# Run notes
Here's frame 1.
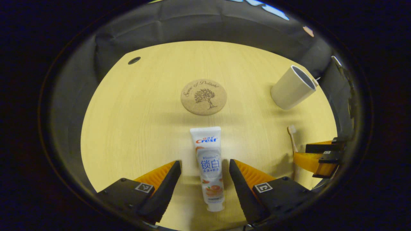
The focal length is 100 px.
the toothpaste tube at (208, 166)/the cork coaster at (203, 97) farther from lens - the cork coaster
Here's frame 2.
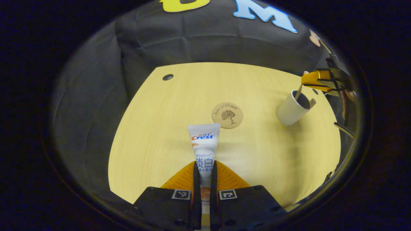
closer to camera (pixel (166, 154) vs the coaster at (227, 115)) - pixel (166, 154)
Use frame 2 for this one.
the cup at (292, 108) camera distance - 20.6 cm
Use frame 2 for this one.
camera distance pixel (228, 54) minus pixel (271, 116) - 18.9 cm
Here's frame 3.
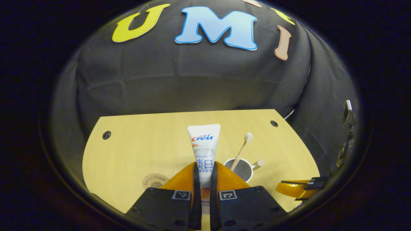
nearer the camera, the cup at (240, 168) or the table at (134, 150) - the cup
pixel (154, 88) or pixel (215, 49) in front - pixel (215, 49)
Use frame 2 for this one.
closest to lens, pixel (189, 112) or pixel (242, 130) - pixel (242, 130)
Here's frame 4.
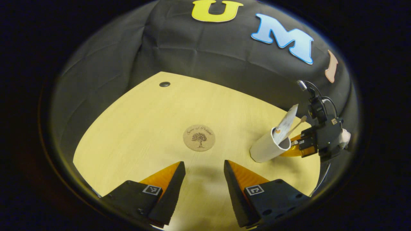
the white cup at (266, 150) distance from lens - 22.6 cm
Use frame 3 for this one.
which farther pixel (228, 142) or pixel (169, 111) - pixel (169, 111)
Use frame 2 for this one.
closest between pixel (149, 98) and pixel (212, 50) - pixel (149, 98)
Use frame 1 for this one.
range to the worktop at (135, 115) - 18.3 cm
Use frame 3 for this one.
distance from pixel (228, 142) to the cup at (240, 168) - 18.0 cm
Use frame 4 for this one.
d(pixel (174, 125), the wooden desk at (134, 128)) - 14.2 cm
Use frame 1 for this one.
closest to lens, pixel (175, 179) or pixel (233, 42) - pixel (175, 179)
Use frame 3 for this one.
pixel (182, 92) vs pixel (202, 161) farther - pixel (182, 92)
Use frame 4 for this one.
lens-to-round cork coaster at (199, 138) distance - 30.5 cm
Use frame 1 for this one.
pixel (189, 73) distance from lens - 24.1 cm
